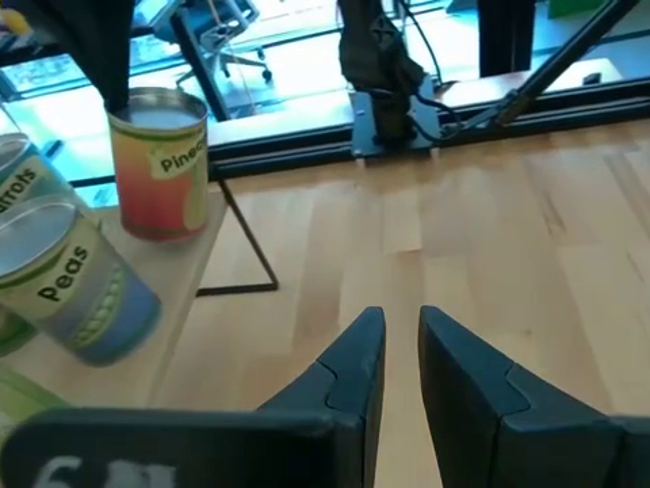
Q: Which is nearer in depth, the point at (186, 420) or the point at (324, 368)?
1) the point at (324, 368)
2) the point at (186, 420)
A: 2
Q: nearer the camera? the point at (588, 45) or the point at (379, 344)
1) the point at (379, 344)
2) the point at (588, 45)
A: 1
Q: What is the distance between the camera and the point at (409, 357)?
1) 281 millimetres
2) 416 millimetres
3) 190 millimetres
A: 2
Q: Measure the straight-line distance from the point at (409, 357) to the point at (186, 420).
1) 207 millimetres
2) 107 millimetres
3) 403 millimetres
A: 3
Q: What's the distance from my viewpoint to the point at (363, 156)?
1) 231 millimetres
2) 380 millimetres
3) 625 millimetres
A: 3
Q: How far does the camera sit from the point at (280, 117)?
1) 360 millimetres
2) 782 millimetres
A: 2
